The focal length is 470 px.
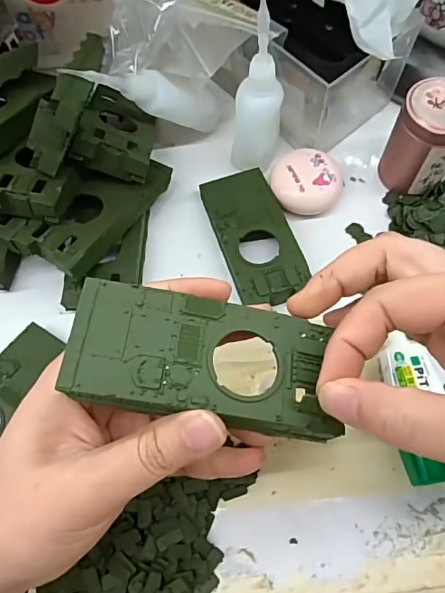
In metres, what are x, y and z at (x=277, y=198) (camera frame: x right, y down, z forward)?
(0.037, -0.066, 0.318)

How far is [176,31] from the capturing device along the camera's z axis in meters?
0.318

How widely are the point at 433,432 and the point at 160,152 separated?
0.932ft

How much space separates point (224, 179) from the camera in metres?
0.331

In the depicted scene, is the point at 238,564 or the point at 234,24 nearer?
the point at 238,564

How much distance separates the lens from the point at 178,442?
0.162 meters

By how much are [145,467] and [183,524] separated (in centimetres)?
9.7

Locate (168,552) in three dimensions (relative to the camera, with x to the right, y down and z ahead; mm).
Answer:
(-28, 131, 236)

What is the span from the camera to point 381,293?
16.8cm

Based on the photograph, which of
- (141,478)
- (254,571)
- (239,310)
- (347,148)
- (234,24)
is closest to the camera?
(141,478)

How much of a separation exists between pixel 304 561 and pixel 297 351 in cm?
13.5

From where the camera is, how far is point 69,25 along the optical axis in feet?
1.134

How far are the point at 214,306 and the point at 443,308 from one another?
0.268 ft

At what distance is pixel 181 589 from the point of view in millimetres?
233

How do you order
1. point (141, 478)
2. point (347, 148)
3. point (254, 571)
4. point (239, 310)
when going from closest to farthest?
point (141, 478) → point (239, 310) → point (254, 571) → point (347, 148)

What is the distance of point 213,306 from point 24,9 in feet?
0.959

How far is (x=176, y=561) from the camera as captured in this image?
0.780ft

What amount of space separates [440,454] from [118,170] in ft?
0.782

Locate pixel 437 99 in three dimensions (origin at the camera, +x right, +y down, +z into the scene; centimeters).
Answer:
(13.0, -11.9, 28.2)

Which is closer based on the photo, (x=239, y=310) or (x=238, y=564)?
(x=239, y=310)

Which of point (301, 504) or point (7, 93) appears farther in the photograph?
point (7, 93)

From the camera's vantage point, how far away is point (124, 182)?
30.0 cm

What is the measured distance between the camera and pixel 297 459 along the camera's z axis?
0.865 feet
